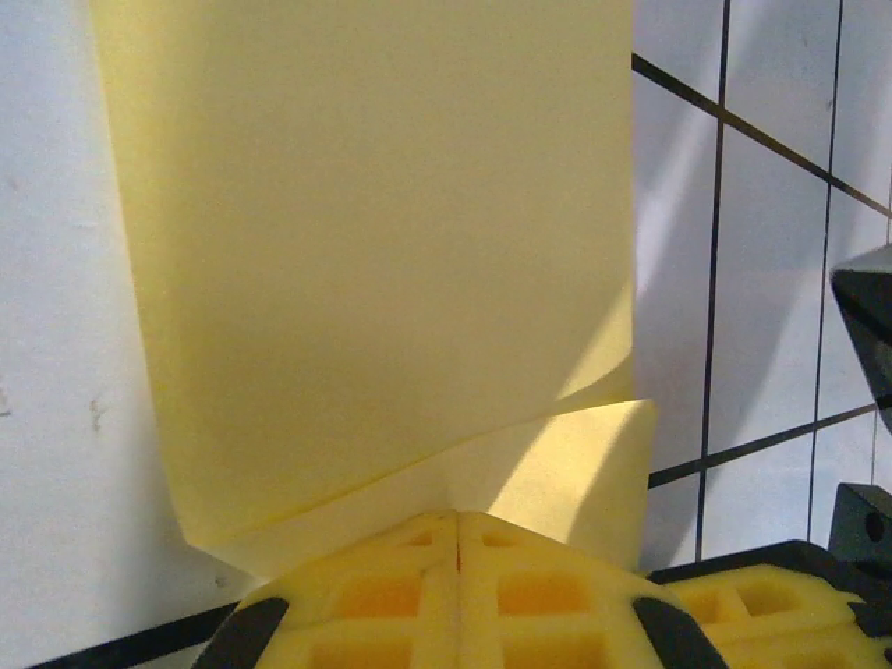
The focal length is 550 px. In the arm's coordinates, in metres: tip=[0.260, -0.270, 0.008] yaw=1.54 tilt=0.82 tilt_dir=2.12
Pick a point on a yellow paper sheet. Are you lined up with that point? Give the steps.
Yellow paper sheet: pixel (377, 191)
Going straight down, the gripper lands at: (444, 535)
Offset right in the picture: about -0.015 m
Offset up in the picture: about 0.057 m
Picture right, in the arm's axes = (cos(yaw), sin(yaw)) = (cos(1.54), sin(1.54)) = (0.031, 1.000)
Picture up, in the arm's axes = (-sin(yaw), cos(yaw)) = (-1.000, 0.031)
Move = offset right * picture right + offset up * picture up = -0.015 * (0.031, 1.000) + 0.057 * (-1.000, 0.031) = (-0.057, -0.013) m
Target = tip + move = (0.260, -0.270) + (-0.057, -0.013) = (0.203, -0.283) m
Length of the move = sqrt((-0.057)^2 + (-0.013)^2) = 0.058 m
Lined up (within 0.02 m)? 0.058 >= 0.02, so no
